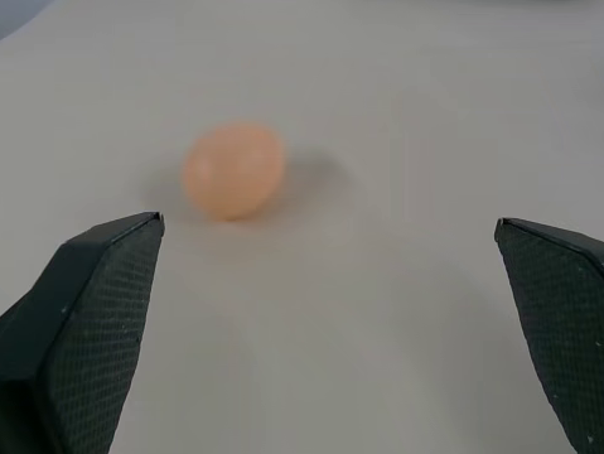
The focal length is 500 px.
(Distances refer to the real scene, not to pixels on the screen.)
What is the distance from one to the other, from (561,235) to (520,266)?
0.038 ft

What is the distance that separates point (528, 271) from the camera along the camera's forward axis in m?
0.091

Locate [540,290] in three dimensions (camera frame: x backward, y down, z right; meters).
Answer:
(-0.086, 0.011, 0.041)

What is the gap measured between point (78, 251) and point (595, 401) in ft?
0.254

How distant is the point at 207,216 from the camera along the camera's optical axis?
0.219 m

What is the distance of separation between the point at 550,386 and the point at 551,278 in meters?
0.017

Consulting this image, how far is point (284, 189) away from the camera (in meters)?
0.228

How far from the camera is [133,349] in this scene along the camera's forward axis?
83mm

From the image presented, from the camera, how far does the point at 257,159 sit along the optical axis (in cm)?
22.3

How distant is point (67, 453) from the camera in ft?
0.206

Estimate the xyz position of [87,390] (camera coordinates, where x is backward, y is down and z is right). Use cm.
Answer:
(-6.7, 2.2, -2.9)

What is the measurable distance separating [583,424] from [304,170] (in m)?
0.181

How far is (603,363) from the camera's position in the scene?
70 millimetres

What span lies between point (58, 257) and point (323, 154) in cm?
19.0

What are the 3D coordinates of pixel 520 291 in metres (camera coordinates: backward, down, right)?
(-0.094, 0.012, 0.041)

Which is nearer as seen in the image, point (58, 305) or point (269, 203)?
point (58, 305)

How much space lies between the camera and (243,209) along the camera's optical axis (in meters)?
0.217

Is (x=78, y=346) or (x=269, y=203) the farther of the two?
(x=269, y=203)

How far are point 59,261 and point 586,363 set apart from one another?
78 mm

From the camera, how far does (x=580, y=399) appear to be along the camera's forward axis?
0.074 meters
